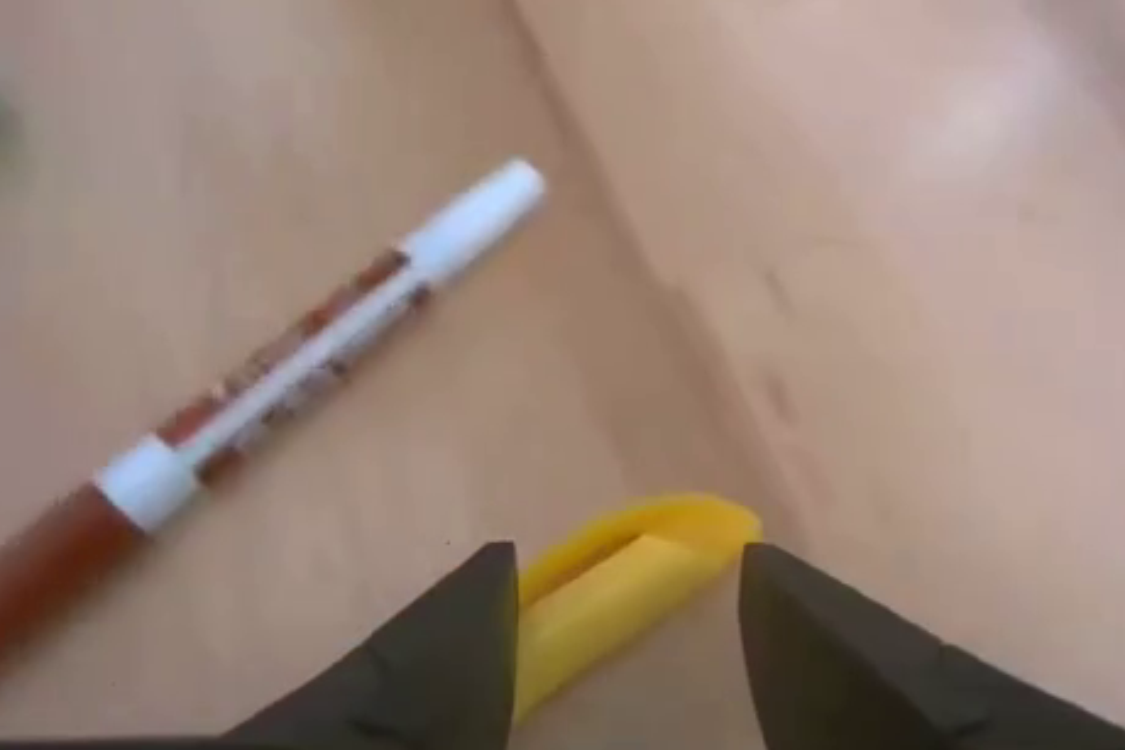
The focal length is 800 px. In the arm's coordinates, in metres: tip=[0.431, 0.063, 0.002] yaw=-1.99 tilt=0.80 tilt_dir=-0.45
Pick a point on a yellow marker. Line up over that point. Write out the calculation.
Yellow marker: at (612, 580)
Where the gripper would land: (634, 584)
Offset right in the picture: about -0.003 m
Offset up in the picture: about 0.000 m
Picture right, in the arm's axes = (cos(yaw), sin(yaw)) = (cos(-1.99), sin(-1.99)) = (-0.407, -0.913)
Picture up, in the arm's axes = (-sin(yaw), cos(yaw)) = (0.913, -0.407)
Move = offset right * picture right + offset up * picture up = -0.003 * (-0.407, -0.913) + 0.000 * (0.913, -0.407) = (0.001, 0.003) m
Goal = tip + move = (0.431, 0.063) + (0.001, 0.003) = (0.432, 0.066) m
Length of the move = sqrt(0.001^2 + 0.003^2) = 0.003 m
Lined up already (within 0.02 m)? 0.003 < 0.02, so yes
